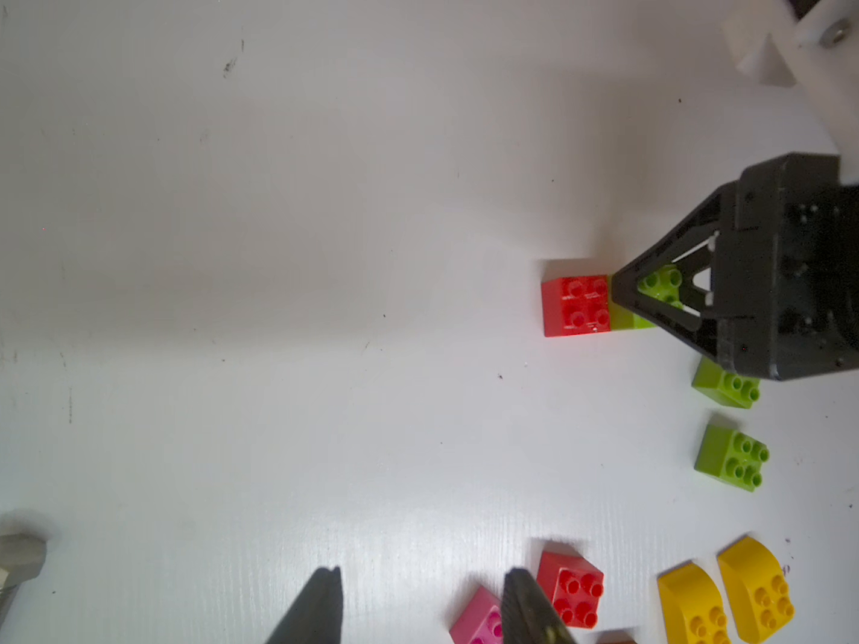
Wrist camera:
Operator: How much approach distance remains between the fingertips and the green brick at [732, 456]?
Robot: Something like 15.0 cm.
Operator: In a straight line, how far is the bolt at [12, 556] from the fingertips?
Robot: The fingertips are 19.3 cm from the bolt at [12, 556].
Operator: How far the fingers are from the small red plastic brick at [575, 297]?
Robot: That's about 18.4 cm.
Operator: In this wrist-cam shot, is the green brick at [732, 456] on the left or the right side of the fingers?
Robot: Right, I think.
